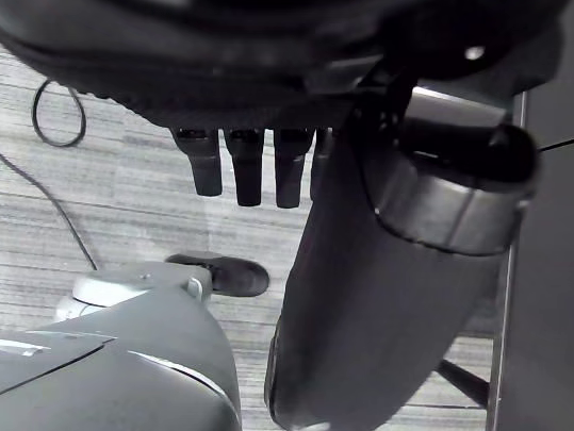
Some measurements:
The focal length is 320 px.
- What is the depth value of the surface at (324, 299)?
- ~7.5 centimeters
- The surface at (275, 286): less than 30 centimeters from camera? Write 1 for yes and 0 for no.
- 0
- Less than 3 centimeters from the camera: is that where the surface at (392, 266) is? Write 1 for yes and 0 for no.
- 0
